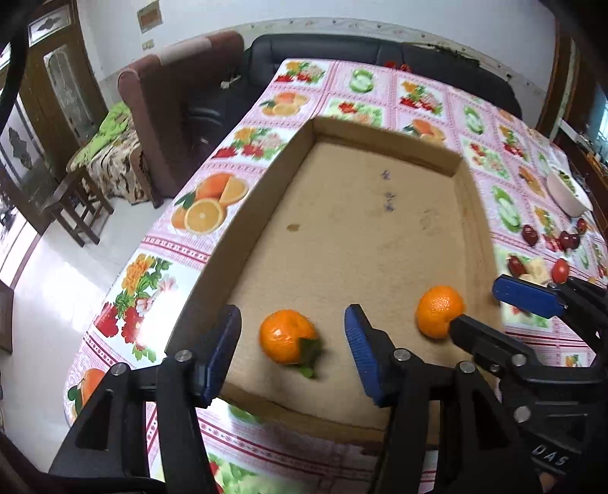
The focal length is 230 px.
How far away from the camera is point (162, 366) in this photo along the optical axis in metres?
0.07

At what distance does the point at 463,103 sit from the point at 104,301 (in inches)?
26.50

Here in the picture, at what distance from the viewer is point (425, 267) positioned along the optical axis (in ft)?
0.57

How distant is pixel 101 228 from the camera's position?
1.34m

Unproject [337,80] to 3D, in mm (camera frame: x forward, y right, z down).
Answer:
(362, 89, -327)

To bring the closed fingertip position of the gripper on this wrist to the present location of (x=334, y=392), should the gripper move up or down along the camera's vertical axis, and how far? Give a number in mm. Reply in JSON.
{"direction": "down", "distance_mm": 57}

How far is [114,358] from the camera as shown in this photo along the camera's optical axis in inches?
5.36

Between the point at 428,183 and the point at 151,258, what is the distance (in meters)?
0.31

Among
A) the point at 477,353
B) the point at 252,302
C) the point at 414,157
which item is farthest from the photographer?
the point at 414,157

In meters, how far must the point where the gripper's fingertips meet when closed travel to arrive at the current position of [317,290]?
0.04

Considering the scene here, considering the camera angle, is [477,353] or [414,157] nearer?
[477,353]

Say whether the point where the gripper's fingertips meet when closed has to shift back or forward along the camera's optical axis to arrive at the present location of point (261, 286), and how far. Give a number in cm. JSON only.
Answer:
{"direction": "forward", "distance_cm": 4.4}

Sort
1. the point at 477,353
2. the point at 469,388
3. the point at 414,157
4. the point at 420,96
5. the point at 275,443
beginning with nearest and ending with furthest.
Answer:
the point at 469,388 → the point at 477,353 → the point at 275,443 → the point at 414,157 → the point at 420,96

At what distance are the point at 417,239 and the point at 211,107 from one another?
47.97 inches

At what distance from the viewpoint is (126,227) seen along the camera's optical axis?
4.336 feet

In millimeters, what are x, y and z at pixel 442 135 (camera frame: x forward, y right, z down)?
(302, 254, -192)

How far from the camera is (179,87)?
0.92m

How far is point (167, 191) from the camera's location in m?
1.32

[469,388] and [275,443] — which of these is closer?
[469,388]

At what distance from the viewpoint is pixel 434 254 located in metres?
0.18

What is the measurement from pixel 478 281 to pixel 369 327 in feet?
0.46

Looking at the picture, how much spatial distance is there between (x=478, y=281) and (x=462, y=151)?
0.26 m

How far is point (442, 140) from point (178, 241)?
402mm

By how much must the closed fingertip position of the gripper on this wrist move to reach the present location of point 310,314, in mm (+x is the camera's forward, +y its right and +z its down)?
(30, 13, 11)

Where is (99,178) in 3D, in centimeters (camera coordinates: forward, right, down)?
(131.7, -151.7, -55.4)

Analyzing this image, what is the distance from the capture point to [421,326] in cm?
13.6

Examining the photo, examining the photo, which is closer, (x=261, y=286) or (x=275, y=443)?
(x=275, y=443)
